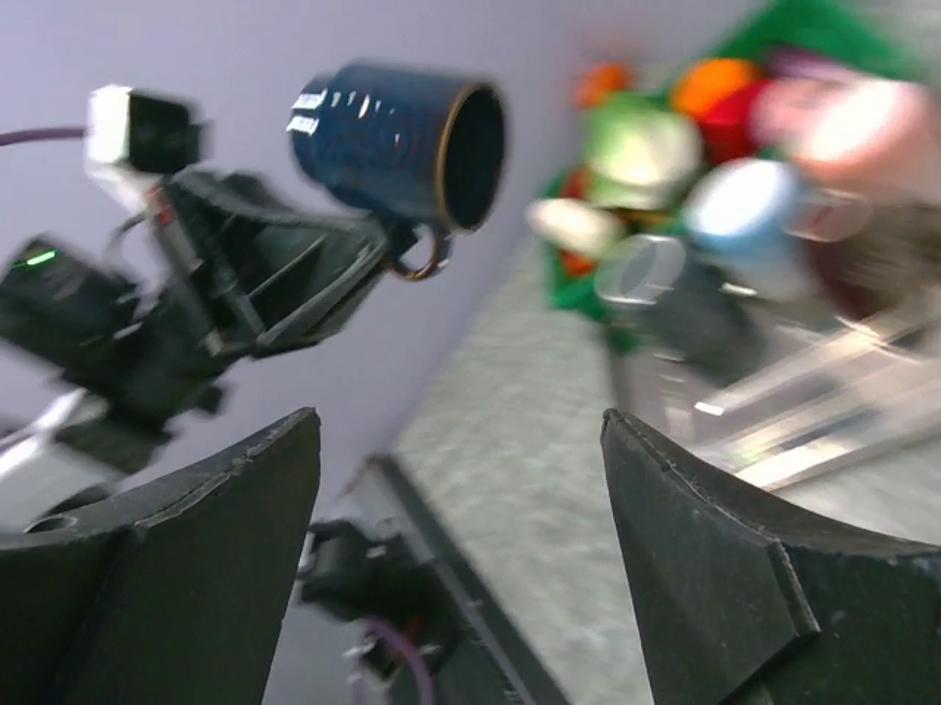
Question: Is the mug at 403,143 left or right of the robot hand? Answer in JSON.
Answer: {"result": "left"}

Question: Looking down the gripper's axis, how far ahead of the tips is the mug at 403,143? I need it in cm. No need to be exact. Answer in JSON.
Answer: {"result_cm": 12}

